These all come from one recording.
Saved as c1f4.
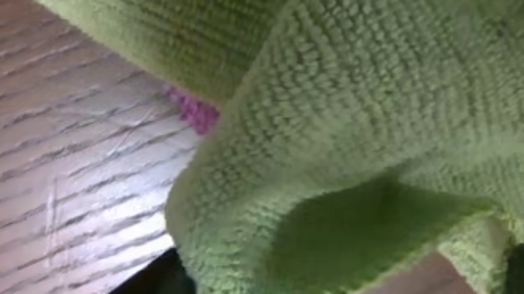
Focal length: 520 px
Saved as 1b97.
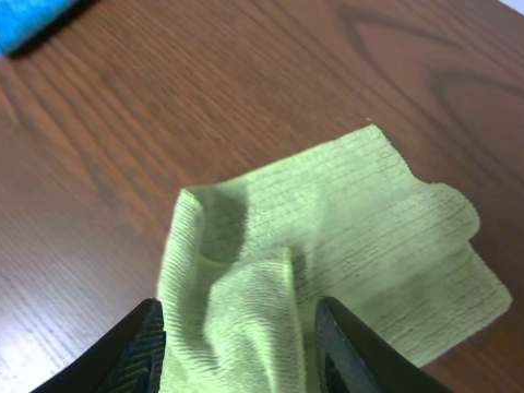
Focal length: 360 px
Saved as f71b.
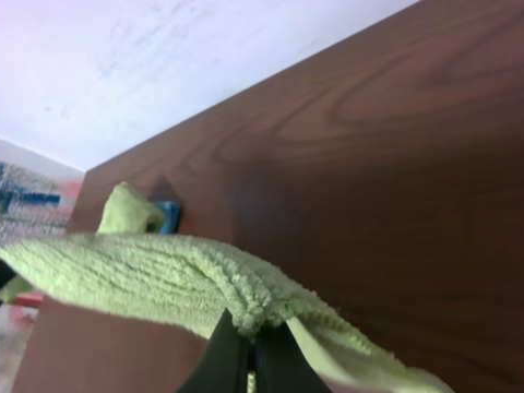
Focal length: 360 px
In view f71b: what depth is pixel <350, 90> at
15.4 inches

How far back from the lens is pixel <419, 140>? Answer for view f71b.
12.3 inches

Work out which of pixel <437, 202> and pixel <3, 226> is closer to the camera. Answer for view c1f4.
Pixel <437, 202>

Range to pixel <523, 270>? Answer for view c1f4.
3.3 inches

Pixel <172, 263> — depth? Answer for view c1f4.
3.6 inches

